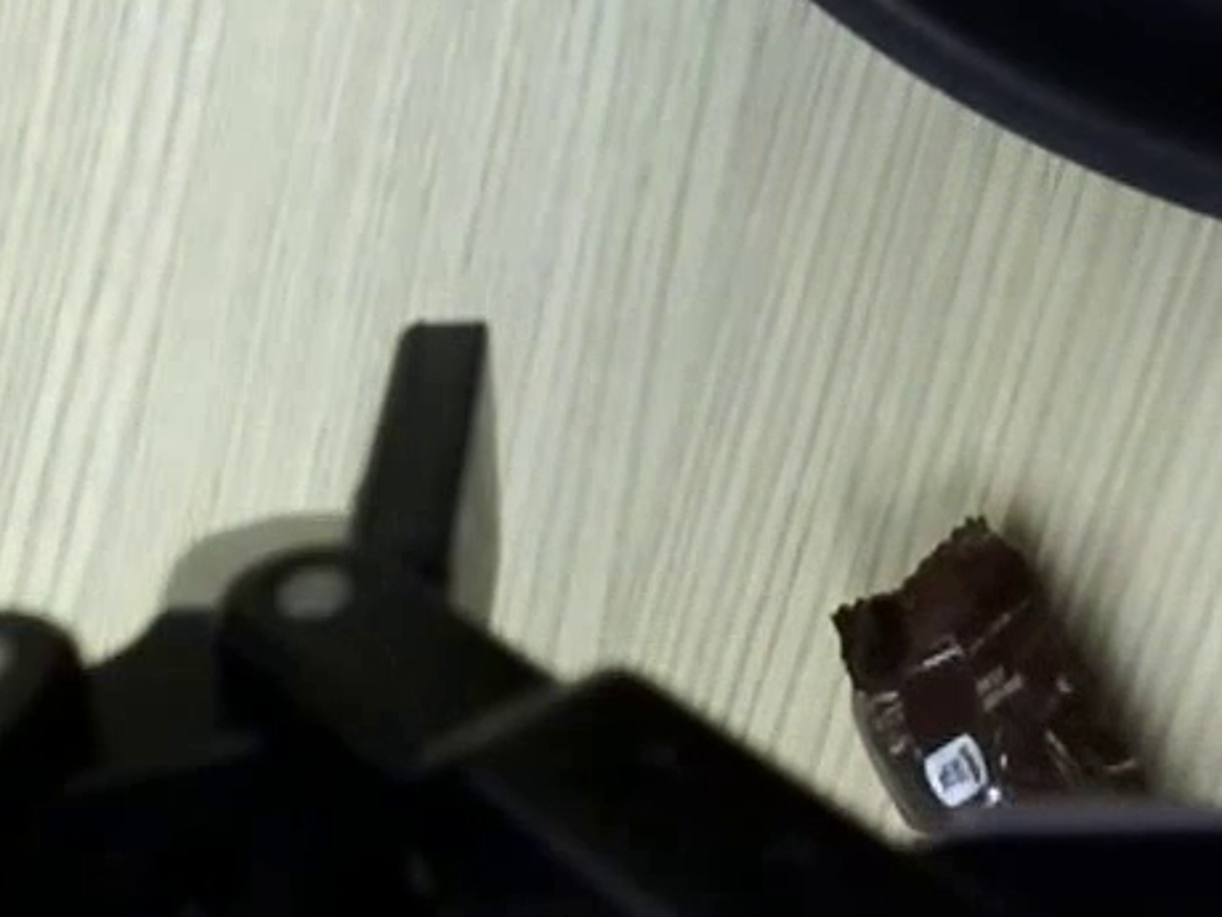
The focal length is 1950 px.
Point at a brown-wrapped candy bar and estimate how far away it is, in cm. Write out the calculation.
Position in the image: (997, 708)
Edge pixels: (874, 765), (1084, 645)
Apparent span = √((1084 - 874)² + (765 - 645)²) = 242 px
True span ≈ 3.4 cm
Distance = focal length × true span / apparent span = 1950 × 3.4 / 242 = 27.4 cm
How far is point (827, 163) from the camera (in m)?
0.284
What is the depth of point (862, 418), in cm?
28.5
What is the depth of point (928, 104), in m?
0.278
